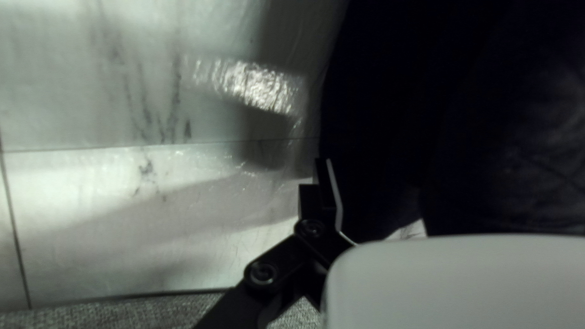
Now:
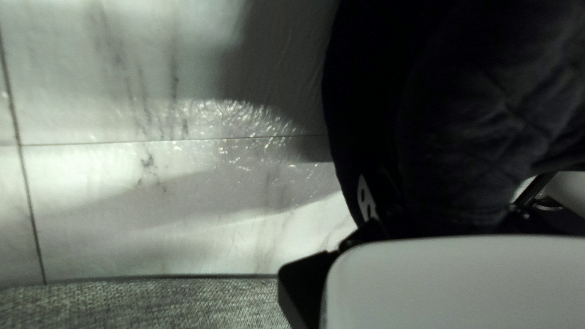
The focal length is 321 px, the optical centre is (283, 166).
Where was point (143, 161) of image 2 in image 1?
[141, 167]
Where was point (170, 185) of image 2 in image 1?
[170, 194]
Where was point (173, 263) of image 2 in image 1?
[172, 279]
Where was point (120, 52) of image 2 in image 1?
[117, 44]
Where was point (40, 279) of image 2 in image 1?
[24, 303]
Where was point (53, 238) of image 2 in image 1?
[39, 256]
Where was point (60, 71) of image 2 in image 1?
[48, 66]
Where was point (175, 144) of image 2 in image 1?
[176, 149]
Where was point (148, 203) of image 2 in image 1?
[146, 214]
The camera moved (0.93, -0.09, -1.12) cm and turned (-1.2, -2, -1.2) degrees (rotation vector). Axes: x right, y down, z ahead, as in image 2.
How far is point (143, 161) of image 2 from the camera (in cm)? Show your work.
Match in image 1: (141, 167)
Lens distortion: small
With the camera's turn undone = (141, 167) rotated by (1.2, 2, 1.2) degrees = (154, 157)
Disparity in x = 154 - 143 = 11 px
Pixels from centre = 154 - 283 = -129 px
Depth = (focal length · move right - pixels from centre · move ahead) / disparity = (321 · 0.93 - (-129) · (-1.12)) / 11 = (298.53 - 144.48) / 11 = 154.05 / 11 = 14.0 cm
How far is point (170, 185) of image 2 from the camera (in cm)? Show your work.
Match in image 1: (170, 194)
Lens distortion: small
With the camera's turn undone = (170, 194) rotated by (1.2, 2, 1.2) degrees = (182, 185)
Disparity in x = 182 - 170 = 12 px
Pixels from centre = 182 - 283 = -101 px
Depth = (focal length · move right - pixels from centre · move ahead) / disparity = (321 · 0.93 - (-101) · (-1.12)) / 12 = (298.53 - 113.12) / 12 = 185.41 / 12 = 15.5 cm
